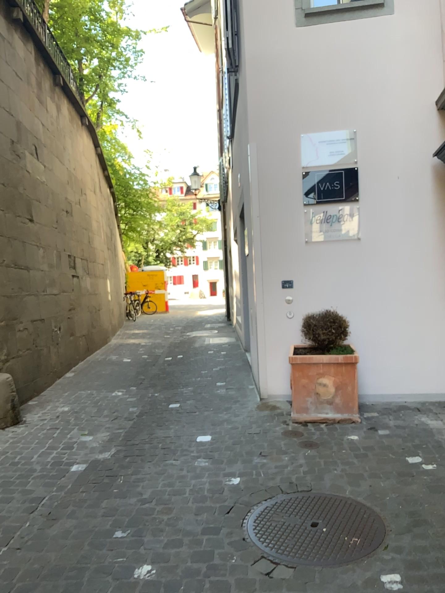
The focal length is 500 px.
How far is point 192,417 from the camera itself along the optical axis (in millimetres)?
4449

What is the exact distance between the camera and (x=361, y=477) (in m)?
3.03

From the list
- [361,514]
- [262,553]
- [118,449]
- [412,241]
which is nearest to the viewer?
[262,553]

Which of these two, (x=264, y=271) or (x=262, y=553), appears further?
(x=264, y=271)

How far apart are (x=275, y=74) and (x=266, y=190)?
3.60 feet

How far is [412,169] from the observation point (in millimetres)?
4508

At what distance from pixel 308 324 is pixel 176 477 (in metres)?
1.66

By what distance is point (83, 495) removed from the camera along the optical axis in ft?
9.98

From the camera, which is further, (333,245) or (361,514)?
(333,245)

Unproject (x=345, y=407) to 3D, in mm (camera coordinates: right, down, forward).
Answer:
(993, 920, 4062)

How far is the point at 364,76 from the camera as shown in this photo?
4.58 meters

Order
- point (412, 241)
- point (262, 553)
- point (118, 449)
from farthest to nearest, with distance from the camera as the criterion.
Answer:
point (412, 241) → point (118, 449) → point (262, 553)

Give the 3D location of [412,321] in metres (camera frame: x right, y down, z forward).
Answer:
(1.72, 0.25, 4.54)

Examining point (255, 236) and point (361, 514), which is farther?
point (255, 236)

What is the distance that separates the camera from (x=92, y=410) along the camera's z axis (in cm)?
478

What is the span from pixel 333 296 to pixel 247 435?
157 centimetres

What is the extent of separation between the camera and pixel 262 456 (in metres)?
3.45

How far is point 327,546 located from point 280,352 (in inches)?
96.8

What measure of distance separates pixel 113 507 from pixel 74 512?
0.73ft

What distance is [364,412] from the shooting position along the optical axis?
14.1 ft

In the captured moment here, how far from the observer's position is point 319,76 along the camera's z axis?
4641 millimetres

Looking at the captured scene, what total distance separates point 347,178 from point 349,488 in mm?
2809

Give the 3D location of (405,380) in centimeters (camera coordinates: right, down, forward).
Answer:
(167, 78, 457)
